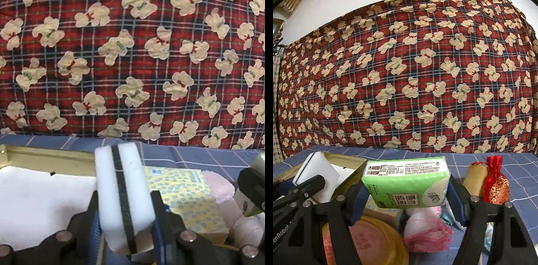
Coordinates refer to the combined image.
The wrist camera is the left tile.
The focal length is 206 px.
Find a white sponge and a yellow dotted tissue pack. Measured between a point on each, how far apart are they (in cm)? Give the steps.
White sponge: at (124, 201), depth ≈ 9.9 cm
Yellow dotted tissue pack: at (182, 201), depth ≈ 20.5 cm
Gap in the image plane ≈ 6.8 cm
Depth gap = 20.5 − 9.9 = 10.6 cm
Distance = √(gap in the image plane² + depth gap²) = √(6.8² + 10.6²) = 12.6 cm
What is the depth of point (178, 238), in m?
0.075
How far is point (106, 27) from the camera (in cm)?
38.6
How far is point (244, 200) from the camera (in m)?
0.134
